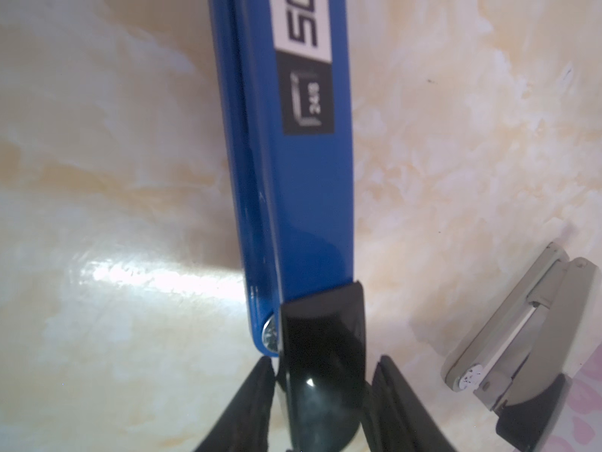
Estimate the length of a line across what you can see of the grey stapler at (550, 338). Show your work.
True size ≈ 13.2 cm
Endpoints: (493, 411), (600, 275)
Size in the image = √((600 − 493)² + (411 − 275)²) = 173 px
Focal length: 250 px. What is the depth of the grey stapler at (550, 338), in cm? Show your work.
Distance from the camera = focal length × true size / size in the image = 250 × 13.2 / 173 = 19.1 cm
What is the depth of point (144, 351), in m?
0.112
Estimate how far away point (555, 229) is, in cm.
21.2
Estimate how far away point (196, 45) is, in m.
0.079
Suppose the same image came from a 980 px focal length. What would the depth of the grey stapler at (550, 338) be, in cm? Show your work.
Distance from the camera = focal length × true size / size in the image = 980 × 13.2 / 173 = 74.8 cm
